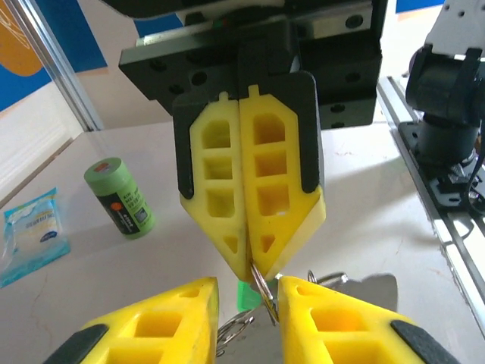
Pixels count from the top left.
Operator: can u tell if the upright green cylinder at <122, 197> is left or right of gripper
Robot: Going by the photo, left.
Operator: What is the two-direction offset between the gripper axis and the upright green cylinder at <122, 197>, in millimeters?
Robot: Shift 155 mm left and 108 mm down.
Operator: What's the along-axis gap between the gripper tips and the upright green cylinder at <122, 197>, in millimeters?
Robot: Still 258 mm.
